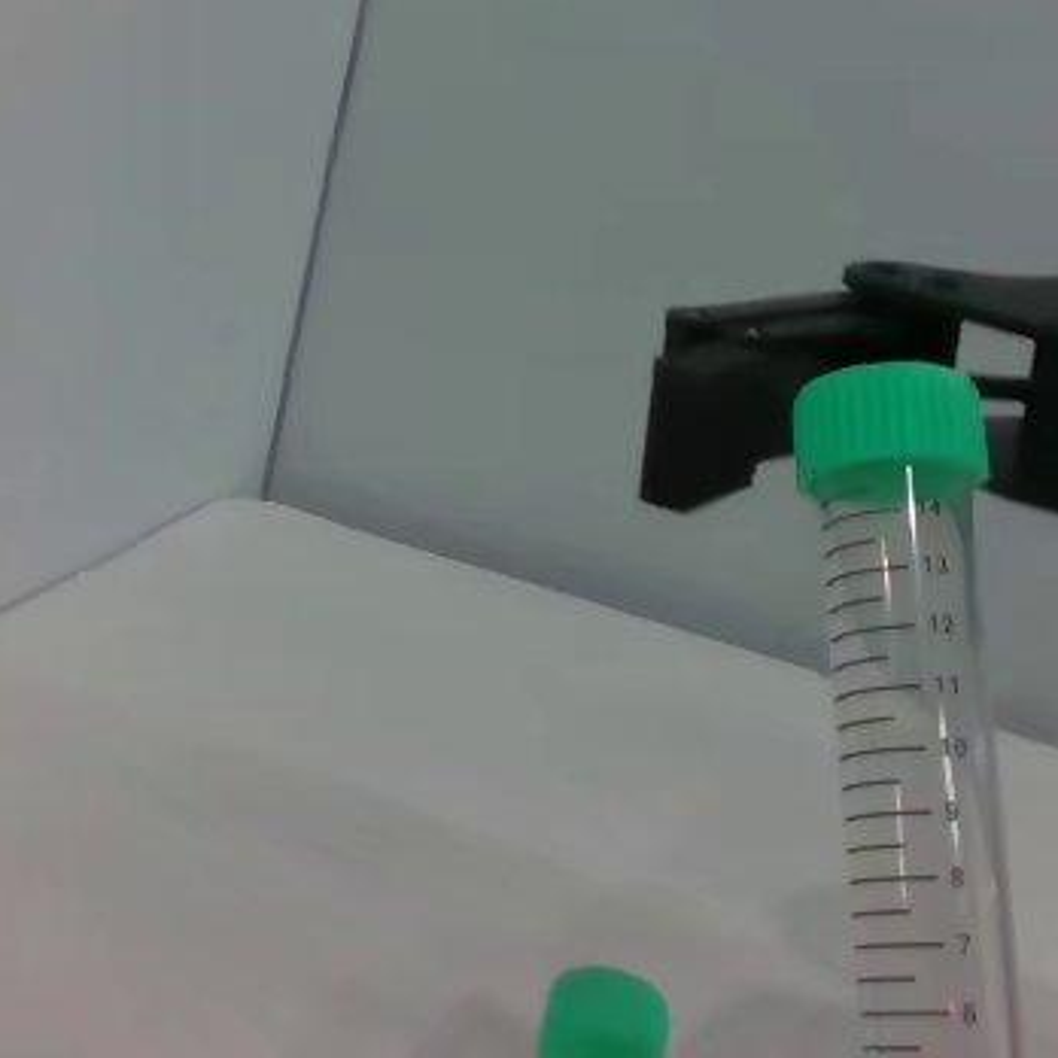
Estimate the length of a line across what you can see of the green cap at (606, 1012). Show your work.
Physical size ~ 2.0 cm
Edges: (545, 1012), (667, 1012)
Size in pixels = 667 - 545 = 122 px
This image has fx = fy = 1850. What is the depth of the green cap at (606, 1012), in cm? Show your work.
Depth = focal length * physical size / size in pixels = 1850 * 2.0 / 122 = 30.3 cm
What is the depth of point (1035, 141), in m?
0.783
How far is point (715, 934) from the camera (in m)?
0.579
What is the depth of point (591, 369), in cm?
85.1
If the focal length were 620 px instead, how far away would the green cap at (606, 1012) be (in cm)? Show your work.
Depth = focal length * physical size / size in pixels = 620 * 2.0 / 122 = 10.2 cm
